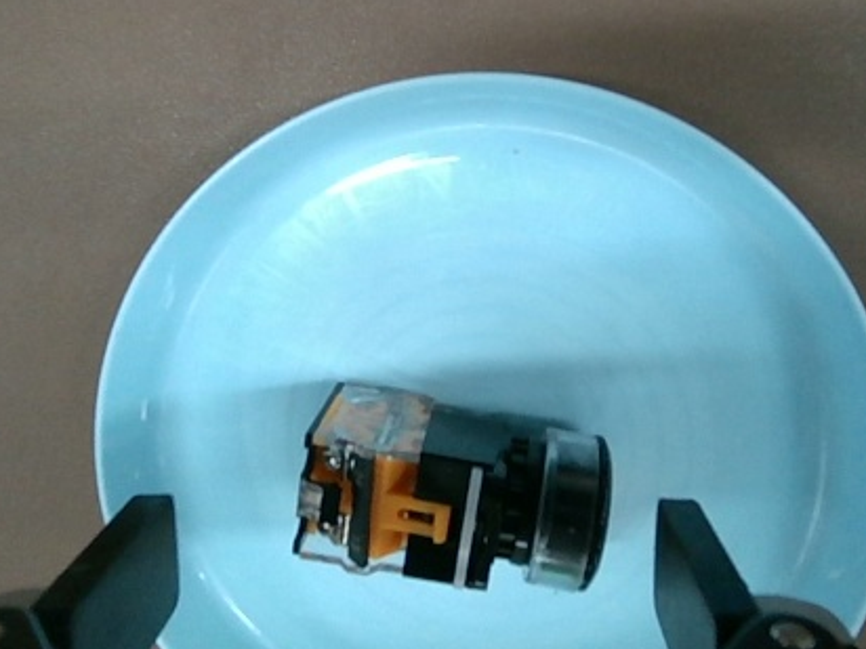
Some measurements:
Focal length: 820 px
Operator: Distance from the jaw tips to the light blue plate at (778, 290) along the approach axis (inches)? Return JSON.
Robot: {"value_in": 0.9}
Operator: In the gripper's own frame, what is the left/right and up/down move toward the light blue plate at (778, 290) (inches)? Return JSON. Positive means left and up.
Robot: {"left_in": -3.2, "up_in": 1.9}
